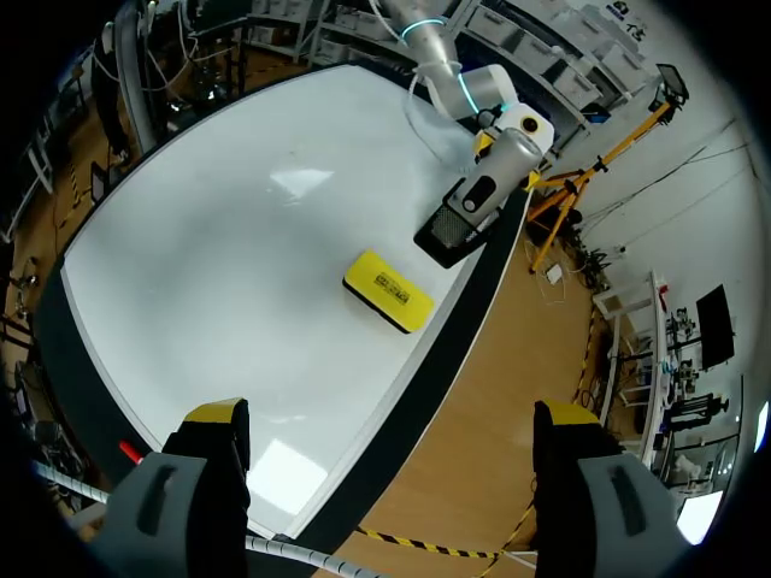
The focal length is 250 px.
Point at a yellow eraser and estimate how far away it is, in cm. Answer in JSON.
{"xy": [370, 277], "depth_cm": 29.9}
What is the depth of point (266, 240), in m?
0.29
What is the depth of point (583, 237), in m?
2.05
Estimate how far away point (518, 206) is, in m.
0.52
